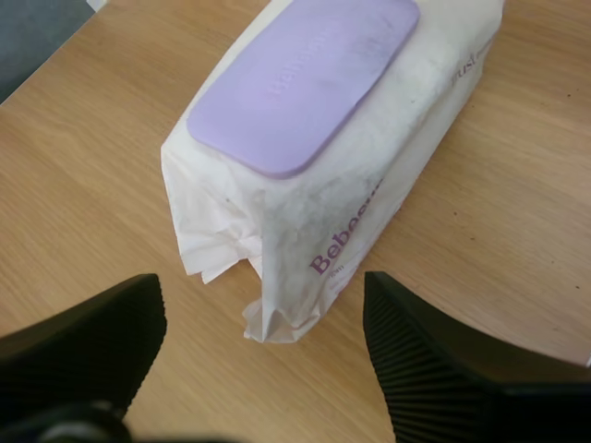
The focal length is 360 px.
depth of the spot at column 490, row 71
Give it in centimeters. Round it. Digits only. 23
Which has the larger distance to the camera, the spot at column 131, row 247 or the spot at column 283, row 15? spot at column 131, row 247
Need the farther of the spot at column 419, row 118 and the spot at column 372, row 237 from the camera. spot at column 372, row 237
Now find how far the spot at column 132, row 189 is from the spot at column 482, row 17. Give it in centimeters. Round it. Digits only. 23
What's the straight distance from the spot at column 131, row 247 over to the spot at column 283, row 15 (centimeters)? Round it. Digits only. 17
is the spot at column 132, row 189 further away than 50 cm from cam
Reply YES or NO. NO
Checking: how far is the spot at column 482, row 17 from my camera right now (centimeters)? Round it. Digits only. 16
